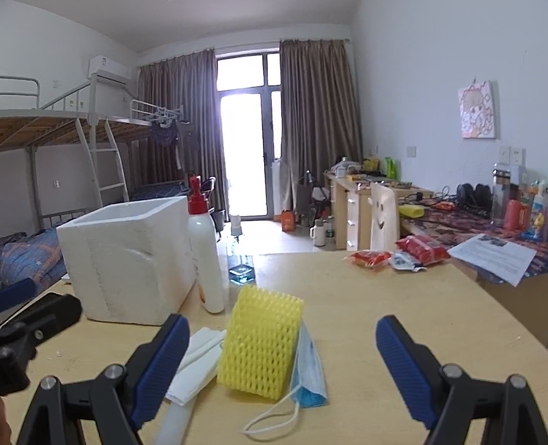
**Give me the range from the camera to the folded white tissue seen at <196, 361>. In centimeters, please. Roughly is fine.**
26 centimeters.

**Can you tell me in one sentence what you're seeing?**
I see a dorm-like room with a bunk bed and curtained glass door, and in front of me a wooden table holding a white foam box, a pump bottle, a yellow item, a face mask and some red packets.

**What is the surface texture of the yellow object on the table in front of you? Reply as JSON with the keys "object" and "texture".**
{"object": "yellow object", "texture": "bumpy"}

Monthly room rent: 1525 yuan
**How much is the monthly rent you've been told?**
1525 yuan

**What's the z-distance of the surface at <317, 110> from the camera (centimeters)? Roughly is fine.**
343 centimeters.

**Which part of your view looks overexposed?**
The glass door and window

